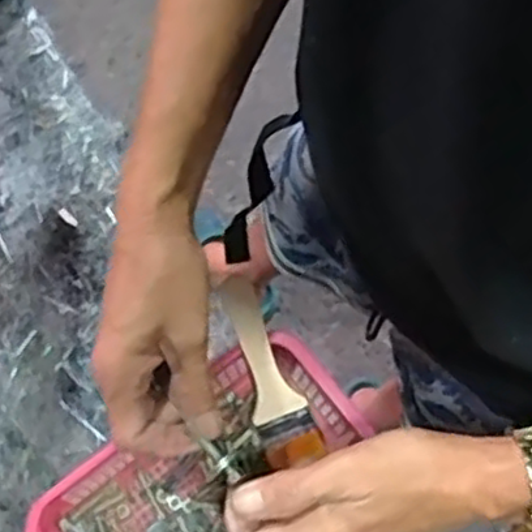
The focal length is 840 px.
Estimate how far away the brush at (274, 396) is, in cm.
58.8
